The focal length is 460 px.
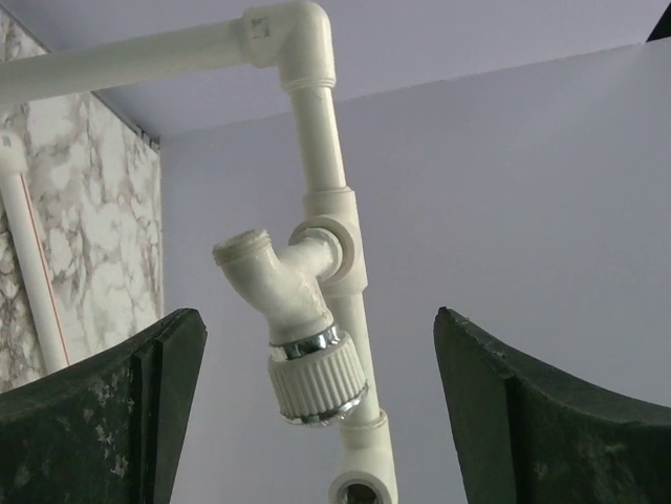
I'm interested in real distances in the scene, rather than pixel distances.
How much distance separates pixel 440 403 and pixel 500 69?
60.0 centimetres

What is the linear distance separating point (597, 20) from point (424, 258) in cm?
48.6

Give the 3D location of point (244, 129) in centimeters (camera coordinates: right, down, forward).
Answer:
(-17.9, -24.1, 89.8)

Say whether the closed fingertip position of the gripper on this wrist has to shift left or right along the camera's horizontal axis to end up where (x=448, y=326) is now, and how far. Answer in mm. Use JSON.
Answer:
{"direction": "right", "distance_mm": 38}

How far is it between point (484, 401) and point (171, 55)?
0.257m

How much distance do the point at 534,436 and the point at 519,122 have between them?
0.824 m

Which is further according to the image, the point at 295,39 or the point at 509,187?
the point at 509,187

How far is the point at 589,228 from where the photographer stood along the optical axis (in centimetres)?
72.8

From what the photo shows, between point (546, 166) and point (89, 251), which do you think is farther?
point (546, 166)

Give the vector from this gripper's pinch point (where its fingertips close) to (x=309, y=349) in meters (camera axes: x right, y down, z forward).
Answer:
(-0.004, 0.017, 0.025)

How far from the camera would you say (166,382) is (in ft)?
0.377

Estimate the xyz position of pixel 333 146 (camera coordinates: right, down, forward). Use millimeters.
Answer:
(-1, -62, 267)

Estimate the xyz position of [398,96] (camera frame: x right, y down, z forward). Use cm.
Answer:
(11.9, -29.2, 85.4)

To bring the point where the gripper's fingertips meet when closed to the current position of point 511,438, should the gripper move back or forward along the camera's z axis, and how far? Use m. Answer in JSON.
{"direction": "back", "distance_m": 0.067}

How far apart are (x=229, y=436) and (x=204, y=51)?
64.6 centimetres

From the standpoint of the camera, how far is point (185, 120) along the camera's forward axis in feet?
2.871

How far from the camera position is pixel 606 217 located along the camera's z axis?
2.387 ft

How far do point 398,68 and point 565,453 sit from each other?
2.710 feet

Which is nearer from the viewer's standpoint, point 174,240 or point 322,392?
point 322,392

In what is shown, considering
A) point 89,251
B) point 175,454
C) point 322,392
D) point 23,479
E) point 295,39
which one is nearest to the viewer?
point 23,479

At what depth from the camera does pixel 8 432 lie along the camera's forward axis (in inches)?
2.37

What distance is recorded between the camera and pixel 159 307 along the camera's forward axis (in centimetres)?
80.6

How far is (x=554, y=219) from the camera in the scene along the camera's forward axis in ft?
2.431

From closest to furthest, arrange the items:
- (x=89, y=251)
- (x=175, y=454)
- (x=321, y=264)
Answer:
(x=175, y=454) < (x=321, y=264) < (x=89, y=251)

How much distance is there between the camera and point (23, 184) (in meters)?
0.489

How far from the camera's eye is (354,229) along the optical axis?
0.265 meters

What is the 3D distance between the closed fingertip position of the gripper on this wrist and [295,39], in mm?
173
